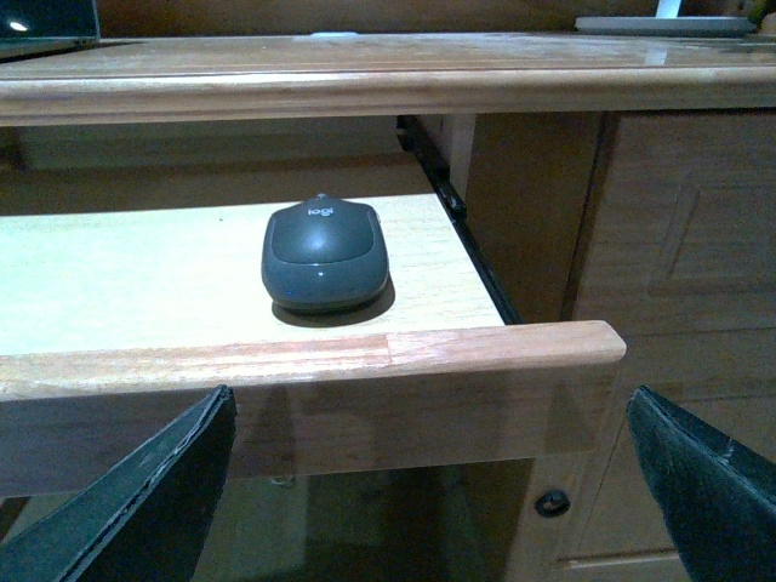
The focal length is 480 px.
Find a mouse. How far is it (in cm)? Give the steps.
Pixel: (324, 255)
Edge pixels: (262, 257), (385, 249)
Span in pixels = √((385 − 262)² + (257 − 249)²) = 123 px
Actual span ≈ 5.6 cm
Depth = focal length × actual span ÷ span in pixels = 480 × 5.6 ÷ 123 = 21.9 cm
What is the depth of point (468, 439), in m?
0.18
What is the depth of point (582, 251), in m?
0.40
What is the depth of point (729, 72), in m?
0.31
